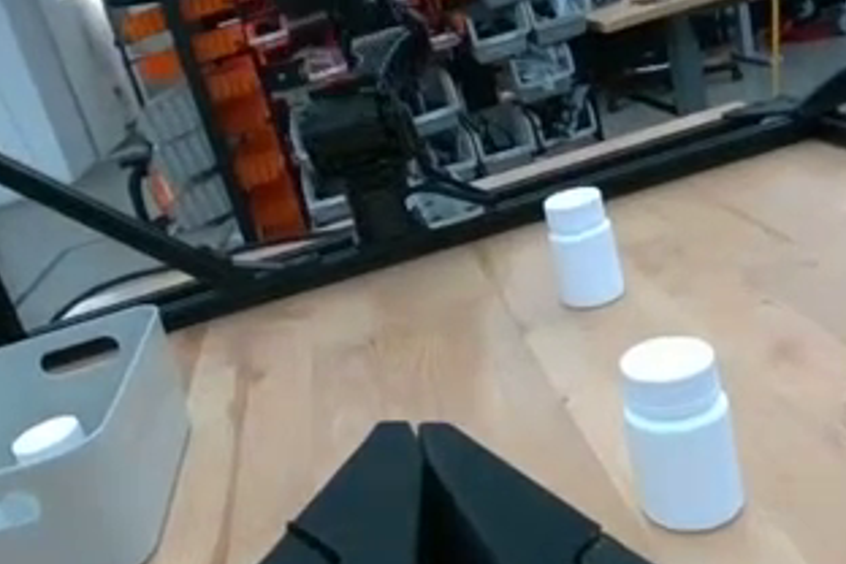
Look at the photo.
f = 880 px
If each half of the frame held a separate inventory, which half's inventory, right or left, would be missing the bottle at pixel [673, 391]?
left
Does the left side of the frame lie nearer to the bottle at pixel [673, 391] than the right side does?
no
